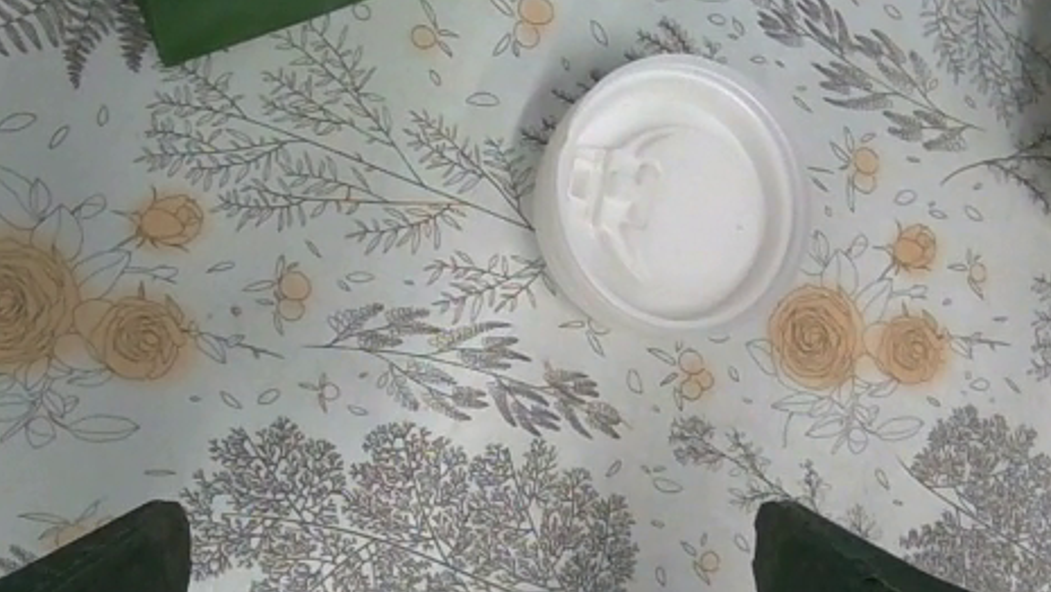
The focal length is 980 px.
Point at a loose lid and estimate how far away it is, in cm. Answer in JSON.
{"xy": [670, 190], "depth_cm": 32.6}
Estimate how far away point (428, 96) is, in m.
0.335
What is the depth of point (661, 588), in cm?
34.7
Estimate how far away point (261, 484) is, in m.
0.318
